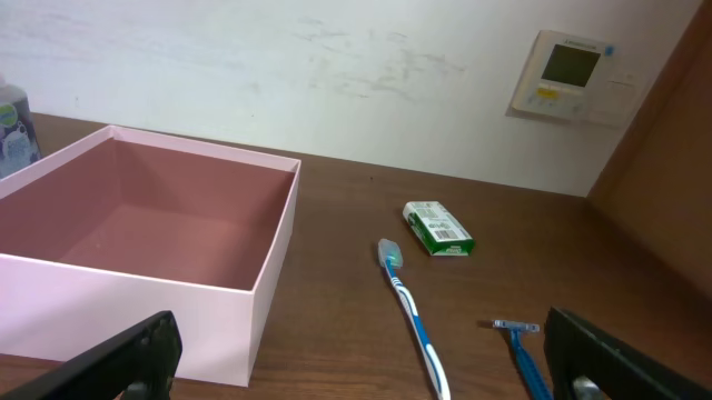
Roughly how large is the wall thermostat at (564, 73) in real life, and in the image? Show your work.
True size ≈ 12.5 cm
Edges: (555, 116), (572, 37)
Apparent size = √((572 − 555)² + (116 − 37)²) = 81 px
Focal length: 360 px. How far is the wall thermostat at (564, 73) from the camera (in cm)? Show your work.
Depth = focal length × true size / apparent size = 360 × 12.5 / 81 = 55.6 cm
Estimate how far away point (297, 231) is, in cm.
41.9
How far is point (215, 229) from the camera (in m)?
0.391
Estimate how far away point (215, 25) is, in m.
0.516
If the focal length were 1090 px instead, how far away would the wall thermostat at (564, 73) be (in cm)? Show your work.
Depth = focal length × true size / apparent size = 1090 × 12.5 / 81 = 168.2 cm
